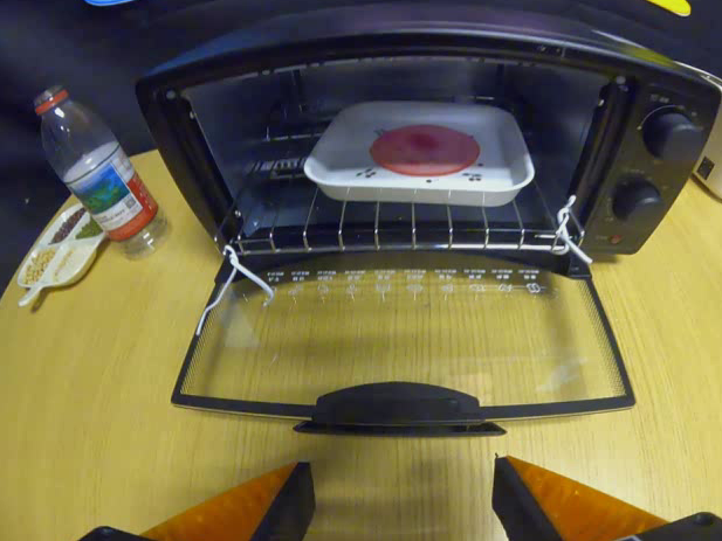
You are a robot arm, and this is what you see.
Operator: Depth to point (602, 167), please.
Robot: about 20.5 centimetres
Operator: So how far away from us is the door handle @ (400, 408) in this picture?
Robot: about 19.4 centimetres
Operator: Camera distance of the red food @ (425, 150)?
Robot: about 26.3 centimetres
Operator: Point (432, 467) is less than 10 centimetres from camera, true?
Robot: no
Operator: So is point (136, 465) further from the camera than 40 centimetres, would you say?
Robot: no
